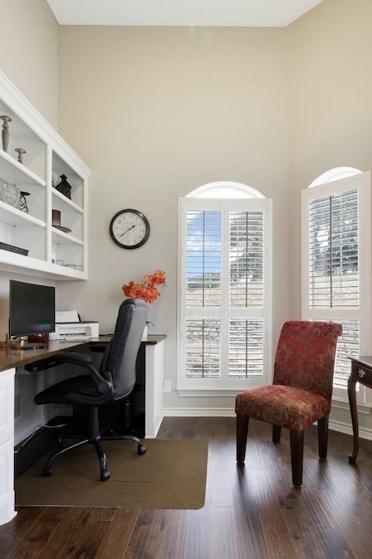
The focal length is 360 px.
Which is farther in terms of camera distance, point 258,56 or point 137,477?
point 258,56

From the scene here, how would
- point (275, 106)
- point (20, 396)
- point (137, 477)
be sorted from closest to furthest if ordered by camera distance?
point (137, 477)
point (20, 396)
point (275, 106)

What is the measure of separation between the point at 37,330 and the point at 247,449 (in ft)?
6.29

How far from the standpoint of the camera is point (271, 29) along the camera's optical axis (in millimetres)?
3754

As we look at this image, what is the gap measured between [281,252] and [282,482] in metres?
2.16

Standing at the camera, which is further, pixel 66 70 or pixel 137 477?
pixel 66 70

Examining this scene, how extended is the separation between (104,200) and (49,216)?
0.95 m

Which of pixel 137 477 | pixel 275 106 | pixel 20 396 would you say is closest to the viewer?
pixel 137 477

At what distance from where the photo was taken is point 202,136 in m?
3.80

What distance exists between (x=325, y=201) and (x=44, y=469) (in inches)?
122

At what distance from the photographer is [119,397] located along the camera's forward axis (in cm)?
252

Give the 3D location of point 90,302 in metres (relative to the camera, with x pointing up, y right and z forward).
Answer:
(-0.24, -0.96, 3.81)

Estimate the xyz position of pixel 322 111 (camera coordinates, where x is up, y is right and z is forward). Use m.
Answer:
(1.57, 1.29, 3.38)

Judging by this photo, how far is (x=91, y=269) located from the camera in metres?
3.82

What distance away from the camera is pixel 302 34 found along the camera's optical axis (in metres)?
3.59

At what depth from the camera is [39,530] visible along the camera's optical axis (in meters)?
1.83

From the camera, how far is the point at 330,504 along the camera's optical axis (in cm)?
193

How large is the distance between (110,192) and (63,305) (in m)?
1.27

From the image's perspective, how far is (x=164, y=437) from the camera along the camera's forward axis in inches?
121

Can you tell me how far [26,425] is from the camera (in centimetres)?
321

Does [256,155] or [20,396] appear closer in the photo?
[20,396]

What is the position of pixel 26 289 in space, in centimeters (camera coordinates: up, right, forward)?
(-9, -121, 288)

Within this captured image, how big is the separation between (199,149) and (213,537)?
10.9ft
